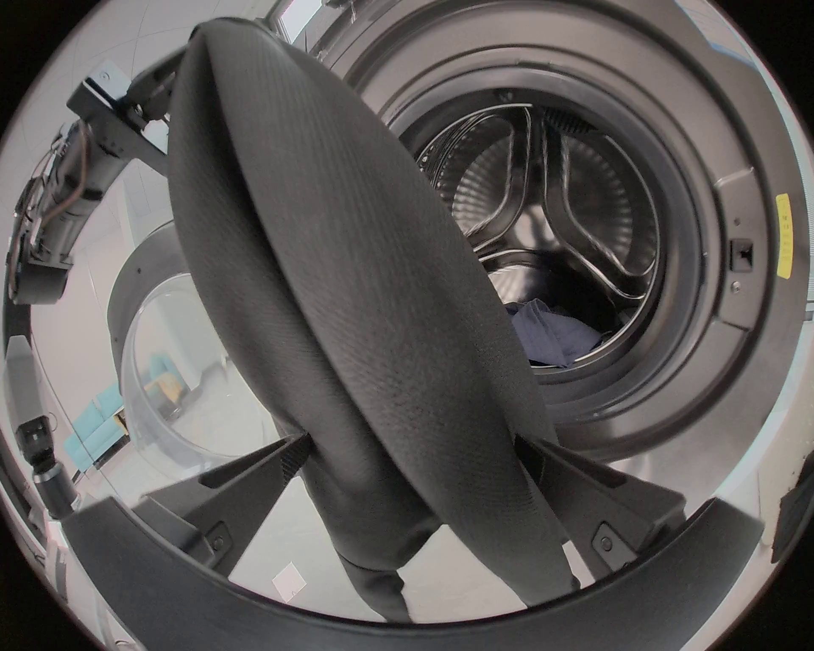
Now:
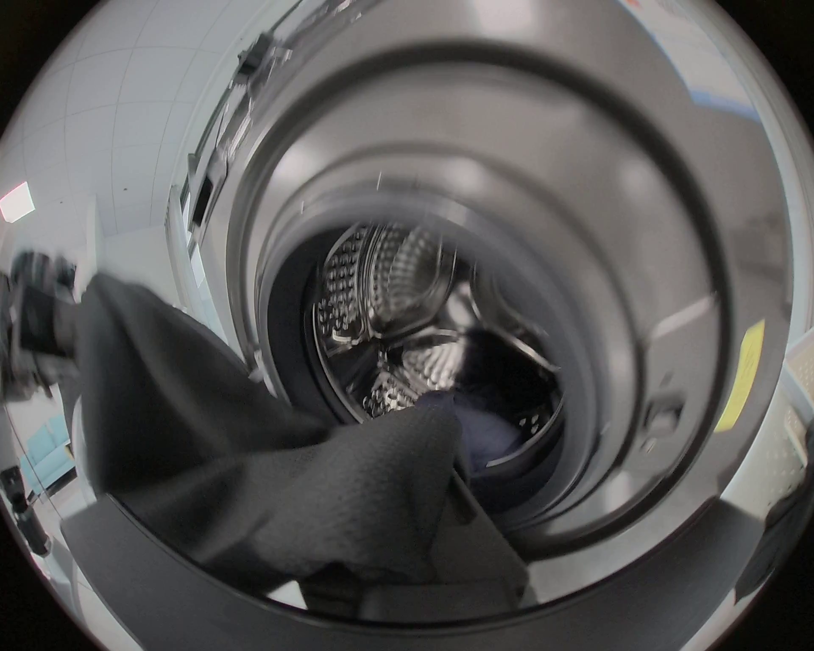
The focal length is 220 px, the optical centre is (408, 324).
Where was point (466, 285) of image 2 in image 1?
[537, 205]
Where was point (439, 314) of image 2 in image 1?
[506, 237]
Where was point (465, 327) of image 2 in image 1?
[533, 250]
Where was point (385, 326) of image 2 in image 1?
hidden
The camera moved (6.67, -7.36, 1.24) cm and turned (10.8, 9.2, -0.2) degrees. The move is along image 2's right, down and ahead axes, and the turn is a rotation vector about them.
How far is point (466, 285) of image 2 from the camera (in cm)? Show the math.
In image 1: (537, 205)
Lens distortion: too large to triangulate
Depth ≈ 37.7 cm
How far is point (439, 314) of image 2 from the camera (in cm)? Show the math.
In image 1: (506, 237)
Lens distortion: too large to triangulate
Depth ≈ 43.3 cm
